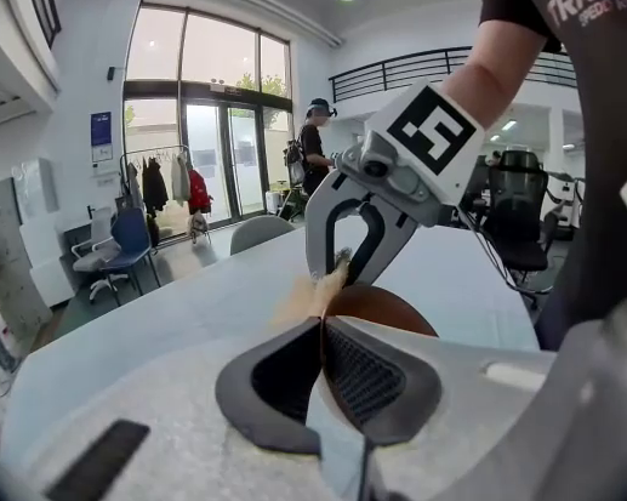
[request] Please tell me the depth of the railed balcony seen at [419, 70] as seen from the camera.
[reply] 8.0 feet.
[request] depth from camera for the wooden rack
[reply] I can't see the wooden rack here.
[request] Point to a coat rack.
[reply] [154, 182]
